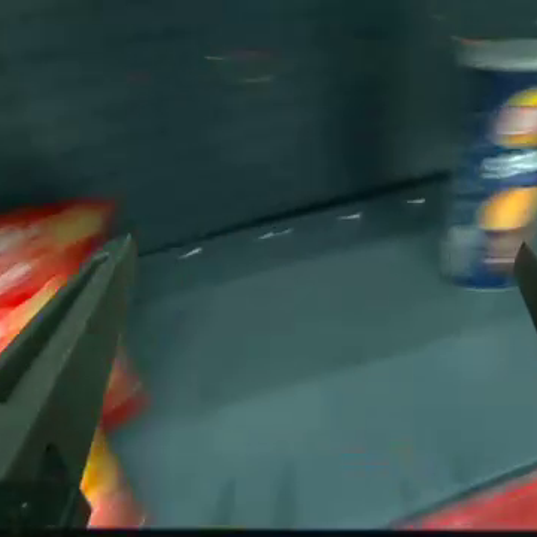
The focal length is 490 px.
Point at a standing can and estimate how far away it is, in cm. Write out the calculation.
Location: (510, 164)
Edges: (500, 288), (523, 40)
Apparent size = sqrt((523 - 500)**2 + (288 - 40)**2) = 249 px
Actual size ~ 20.4 cm
Depth = focal length * actual size / apparent size = 490 * 20.4 / 249 = 40.1 cm
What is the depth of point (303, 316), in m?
0.444
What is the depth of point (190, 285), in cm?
48.6
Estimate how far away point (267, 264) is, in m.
0.506
